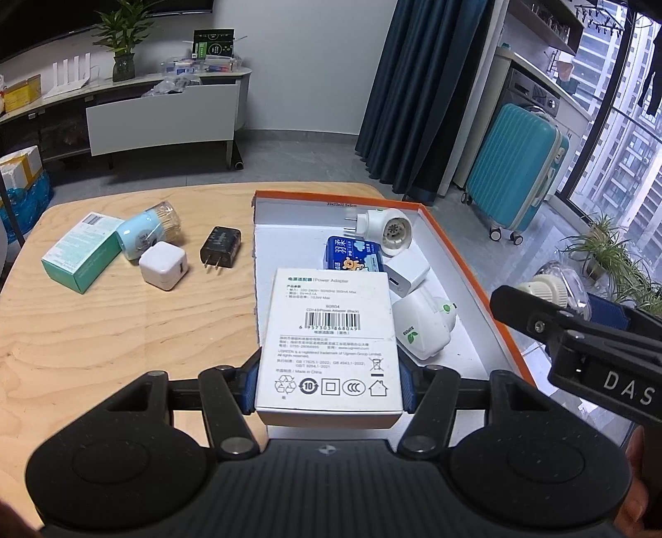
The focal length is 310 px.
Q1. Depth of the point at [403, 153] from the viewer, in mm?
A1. Looks like 1296 mm.

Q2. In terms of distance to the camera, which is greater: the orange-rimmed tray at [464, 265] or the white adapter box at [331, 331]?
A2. The orange-rimmed tray, I'd say.

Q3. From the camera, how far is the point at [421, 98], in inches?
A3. It's roughly 43.6 in from the lens.

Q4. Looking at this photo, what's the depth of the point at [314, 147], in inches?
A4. Roughly 64.5 in from the viewpoint.

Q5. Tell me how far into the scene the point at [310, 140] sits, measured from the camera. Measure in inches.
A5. About 66.2 in from the camera.

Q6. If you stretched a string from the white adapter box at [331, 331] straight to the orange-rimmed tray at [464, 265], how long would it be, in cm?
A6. Roughly 25.9 cm in a straight line.

